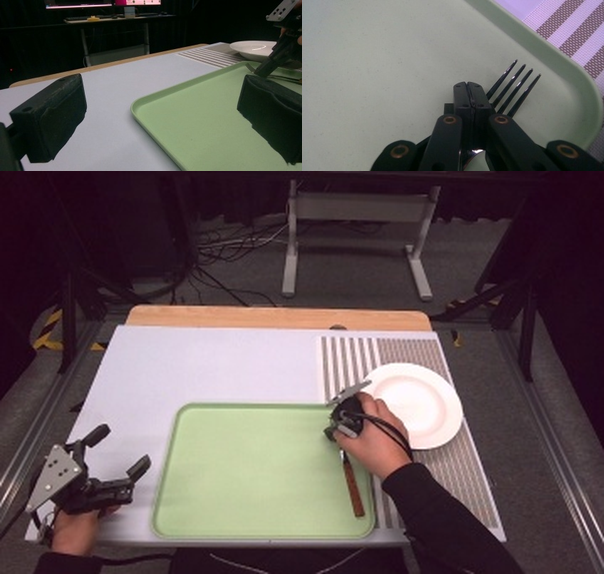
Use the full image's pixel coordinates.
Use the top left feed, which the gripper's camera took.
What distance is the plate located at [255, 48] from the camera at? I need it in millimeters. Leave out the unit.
539
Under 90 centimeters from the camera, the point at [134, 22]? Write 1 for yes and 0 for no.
0
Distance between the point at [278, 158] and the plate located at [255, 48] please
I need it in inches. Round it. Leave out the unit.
19
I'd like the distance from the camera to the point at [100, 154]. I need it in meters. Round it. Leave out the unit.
0.19
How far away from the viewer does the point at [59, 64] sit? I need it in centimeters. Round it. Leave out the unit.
186
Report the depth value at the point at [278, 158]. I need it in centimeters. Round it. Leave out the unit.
17
